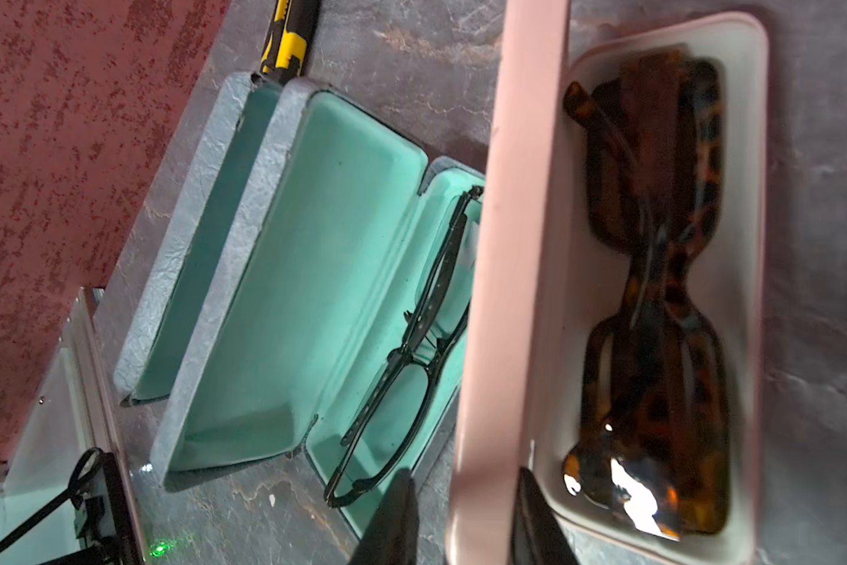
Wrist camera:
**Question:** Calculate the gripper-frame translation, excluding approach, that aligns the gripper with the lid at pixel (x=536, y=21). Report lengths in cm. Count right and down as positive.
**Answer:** 1.8, -9.5

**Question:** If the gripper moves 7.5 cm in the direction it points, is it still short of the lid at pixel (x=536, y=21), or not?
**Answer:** No.

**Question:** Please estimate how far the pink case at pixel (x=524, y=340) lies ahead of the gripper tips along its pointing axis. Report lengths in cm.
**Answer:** 1.1

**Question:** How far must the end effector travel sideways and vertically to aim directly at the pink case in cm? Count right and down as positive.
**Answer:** 1.4, -3.5

